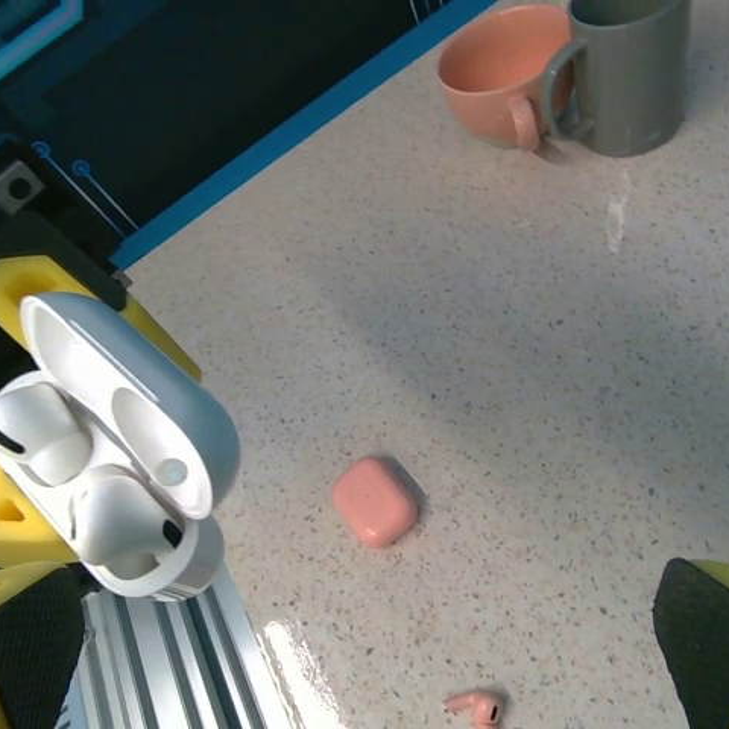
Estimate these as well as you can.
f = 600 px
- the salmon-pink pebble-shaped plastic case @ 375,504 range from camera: 15.1 in.
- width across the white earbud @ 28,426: 0.6 in.
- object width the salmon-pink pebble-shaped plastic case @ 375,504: 1.7 in.
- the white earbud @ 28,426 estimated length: 0.8 in.
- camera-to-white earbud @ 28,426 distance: 4.5 in.
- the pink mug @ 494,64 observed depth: 21.3 in.
